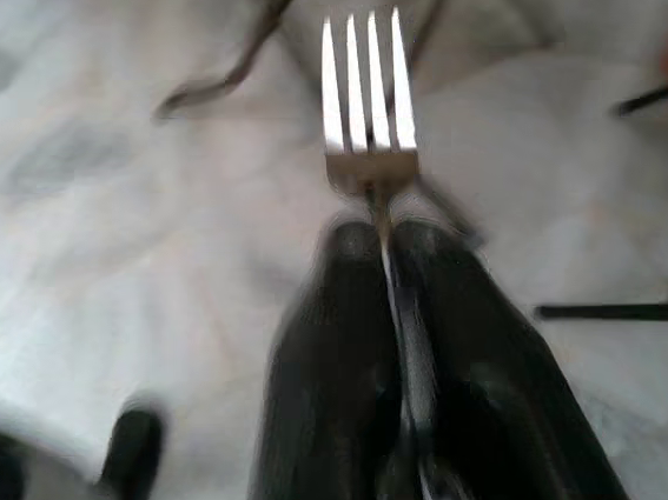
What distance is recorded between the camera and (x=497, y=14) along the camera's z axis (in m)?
0.912

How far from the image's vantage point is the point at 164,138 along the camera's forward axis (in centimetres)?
89.4

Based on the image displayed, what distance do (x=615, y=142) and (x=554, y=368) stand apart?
91.4 cm

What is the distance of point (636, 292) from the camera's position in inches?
30.48

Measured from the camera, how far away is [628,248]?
797mm

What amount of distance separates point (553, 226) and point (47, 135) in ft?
3.150

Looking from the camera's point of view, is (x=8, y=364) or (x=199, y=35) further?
(x=199, y=35)

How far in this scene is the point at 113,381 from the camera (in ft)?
2.354

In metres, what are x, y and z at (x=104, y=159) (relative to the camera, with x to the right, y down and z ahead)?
(-0.430, -0.170, 0.893)

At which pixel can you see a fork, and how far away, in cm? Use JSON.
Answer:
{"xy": [374, 171], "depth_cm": 11.1}

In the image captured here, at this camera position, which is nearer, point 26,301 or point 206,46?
point 26,301

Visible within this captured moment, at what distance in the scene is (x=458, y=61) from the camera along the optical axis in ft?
2.909

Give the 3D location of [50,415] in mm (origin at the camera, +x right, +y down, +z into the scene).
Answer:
(-418, 244, 708)

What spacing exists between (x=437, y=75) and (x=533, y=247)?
0.360 metres

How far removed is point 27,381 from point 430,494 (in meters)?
0.841

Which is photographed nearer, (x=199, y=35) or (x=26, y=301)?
(x=26, y=301)

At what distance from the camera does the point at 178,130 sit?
0.897m

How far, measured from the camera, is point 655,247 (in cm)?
79.5
